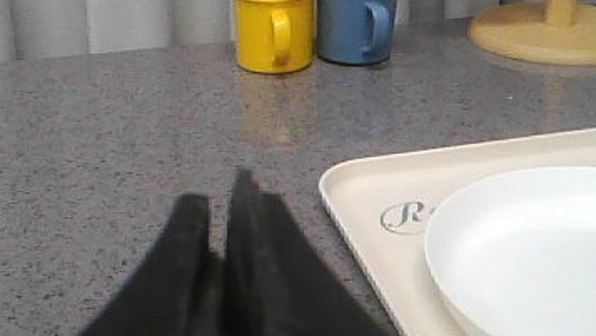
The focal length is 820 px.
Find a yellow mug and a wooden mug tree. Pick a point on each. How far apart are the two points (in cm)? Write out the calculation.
Yellow mug: pixel (274, 5), depth ≈ 66.4 cm
Wooden mug tree: pixel (563, 30), depth ≈ 73.2 cm
Gap across the image ≈ 26.1 cm
Depth gap = 73.2 − 66.4 = 6.8 cm
Straight-line distance = √(gap across the image² + depth gap²) = √(26.1² + 6.8²) = 27.0 cm
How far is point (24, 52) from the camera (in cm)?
76.7
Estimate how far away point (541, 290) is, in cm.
39.3
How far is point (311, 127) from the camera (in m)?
0.589
